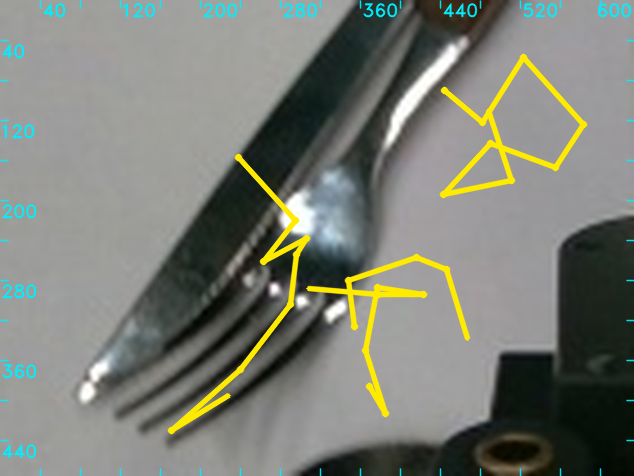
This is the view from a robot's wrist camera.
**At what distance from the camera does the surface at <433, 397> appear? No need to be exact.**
17 cm.

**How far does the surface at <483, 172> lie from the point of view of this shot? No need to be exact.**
20 cm.

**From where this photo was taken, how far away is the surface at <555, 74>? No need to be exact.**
20 cm.

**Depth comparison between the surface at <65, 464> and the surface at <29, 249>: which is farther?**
The surface at <29, 249>.

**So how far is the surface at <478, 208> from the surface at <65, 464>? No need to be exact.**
9 cm.

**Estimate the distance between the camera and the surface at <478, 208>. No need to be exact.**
19 cm.

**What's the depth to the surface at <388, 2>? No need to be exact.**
22 cm.

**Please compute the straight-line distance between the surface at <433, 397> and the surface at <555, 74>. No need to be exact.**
8 cm.

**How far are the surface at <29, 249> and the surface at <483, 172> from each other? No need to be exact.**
9 cm.

